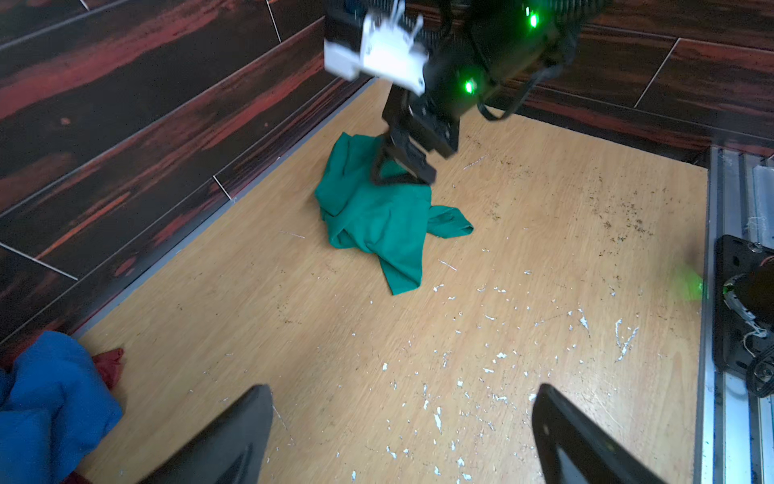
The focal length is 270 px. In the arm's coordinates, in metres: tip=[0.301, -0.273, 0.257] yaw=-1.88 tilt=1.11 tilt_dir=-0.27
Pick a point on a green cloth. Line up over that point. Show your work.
Green cloth: at (377, 219)
Spot straight below the gripper: (406, 440)
Offset right in the picture ≈ -0.031 m
Offset up in the picture ≈ 0.254 m
Picture right, in the arm's axes = (cos(yaw), sin(yaw)) = (cos(-1.88), sin(-1.88)) = (-0.304, -0.953)
Picture up, in the arm's axes = (-sin(yaw), cos(yaw)) = (0.953, -0.304)
Move = offset right * picture right + offset up * picture up = -0.031 * (-0.304, -0.953) + 0.254 * (0.953, -0.304) = (0.251, -0.048) m
Goal = tip + move = (0.301, -0.273) + (0.251, -0.048) = (0.552, -0.321) m
Length of the move = sqrt(0.251^2 + (-0.048)^2) = 0.256 m
Lined up before moving (within 0.02 m)? 0.256 >= 0.02, so no
